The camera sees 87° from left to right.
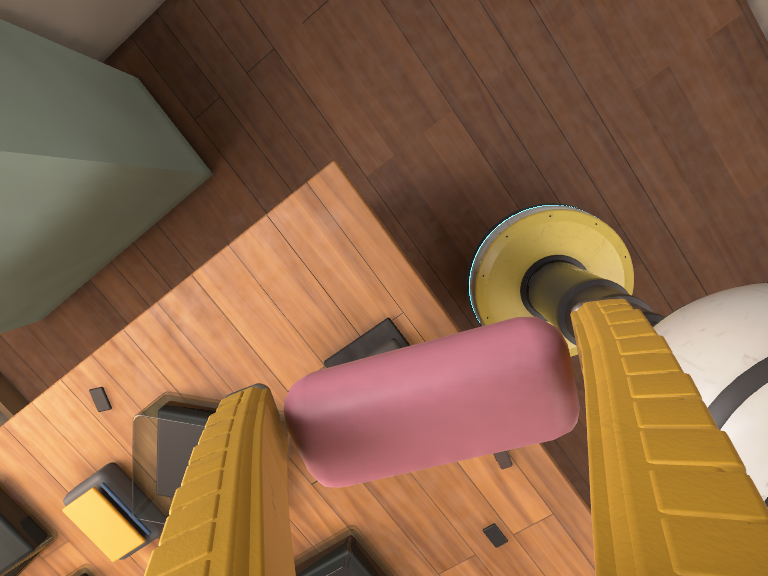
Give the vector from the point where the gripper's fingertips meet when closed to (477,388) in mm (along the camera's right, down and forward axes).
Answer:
(17, -1, -28)

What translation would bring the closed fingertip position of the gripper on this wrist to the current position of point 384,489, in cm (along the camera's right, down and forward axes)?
(-1.4, 36.4, 63.4)

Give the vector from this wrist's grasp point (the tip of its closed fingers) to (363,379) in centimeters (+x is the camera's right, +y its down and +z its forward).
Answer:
(-2.2, -0.3, -2.0)

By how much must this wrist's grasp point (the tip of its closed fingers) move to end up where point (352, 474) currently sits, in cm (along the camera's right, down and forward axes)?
(-2.7, 3.5, -1.3)

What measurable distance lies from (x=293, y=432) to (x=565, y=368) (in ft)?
0.326

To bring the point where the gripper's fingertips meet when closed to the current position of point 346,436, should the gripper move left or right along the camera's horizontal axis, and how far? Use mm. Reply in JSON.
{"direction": "left", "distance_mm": 28}

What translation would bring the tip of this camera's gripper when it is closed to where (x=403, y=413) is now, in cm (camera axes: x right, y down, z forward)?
(-0.8, 0.8, -2.3)

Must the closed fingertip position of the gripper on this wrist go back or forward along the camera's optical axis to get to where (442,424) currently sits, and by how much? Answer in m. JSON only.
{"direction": "back", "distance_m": 0.022}

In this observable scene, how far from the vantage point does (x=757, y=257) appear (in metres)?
1.358

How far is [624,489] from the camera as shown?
0.217 feet

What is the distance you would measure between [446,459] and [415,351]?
0.138 ft

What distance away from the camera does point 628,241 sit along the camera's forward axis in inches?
54.11

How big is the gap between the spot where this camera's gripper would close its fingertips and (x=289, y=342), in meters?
0.611

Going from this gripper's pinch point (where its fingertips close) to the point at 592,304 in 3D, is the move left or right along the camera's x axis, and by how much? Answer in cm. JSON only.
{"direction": "right", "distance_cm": 6.0}

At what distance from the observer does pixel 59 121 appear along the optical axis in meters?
0.866

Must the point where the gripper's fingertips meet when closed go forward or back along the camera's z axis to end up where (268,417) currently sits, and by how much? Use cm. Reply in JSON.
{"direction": "back", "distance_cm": 1.9}

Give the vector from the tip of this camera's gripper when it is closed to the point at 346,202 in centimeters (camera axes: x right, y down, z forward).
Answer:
(-7.8, -18.0, 51.4)

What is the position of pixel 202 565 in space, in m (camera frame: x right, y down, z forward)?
(-0.034, 0.052, 0.075)

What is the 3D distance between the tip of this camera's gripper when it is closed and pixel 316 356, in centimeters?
60.4

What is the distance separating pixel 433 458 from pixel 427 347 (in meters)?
0.041
